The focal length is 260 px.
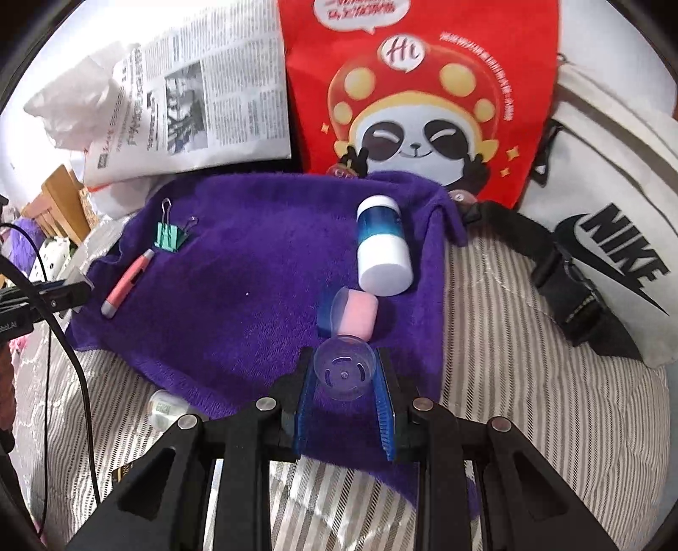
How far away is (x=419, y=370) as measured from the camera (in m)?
0.124

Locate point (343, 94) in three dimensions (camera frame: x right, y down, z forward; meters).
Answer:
(-0.001, -0.164, 0.178)

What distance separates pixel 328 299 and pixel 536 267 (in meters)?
0.183

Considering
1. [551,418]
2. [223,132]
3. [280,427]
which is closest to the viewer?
[280,427]

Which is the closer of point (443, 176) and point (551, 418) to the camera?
point (551, 418)

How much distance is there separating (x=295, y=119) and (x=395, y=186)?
0.376ft

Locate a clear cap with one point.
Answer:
(344, 368)

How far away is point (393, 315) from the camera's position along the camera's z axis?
176 mm

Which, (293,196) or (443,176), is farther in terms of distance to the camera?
(293,196)

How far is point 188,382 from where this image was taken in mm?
119

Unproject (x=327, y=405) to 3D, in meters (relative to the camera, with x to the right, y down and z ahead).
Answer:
(-0.010, 0.069, 0.142)

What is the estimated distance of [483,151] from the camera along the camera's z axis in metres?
0.182

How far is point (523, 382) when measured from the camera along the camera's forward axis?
0.141 meters

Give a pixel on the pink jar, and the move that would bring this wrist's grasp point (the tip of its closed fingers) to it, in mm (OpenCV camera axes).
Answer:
(354, 314), offset (5, -21, 28)

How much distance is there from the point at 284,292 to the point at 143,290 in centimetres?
15.5

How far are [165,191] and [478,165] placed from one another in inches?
14.13

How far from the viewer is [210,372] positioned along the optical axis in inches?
6.12

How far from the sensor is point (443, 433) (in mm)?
61

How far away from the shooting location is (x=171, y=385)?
11.9cm
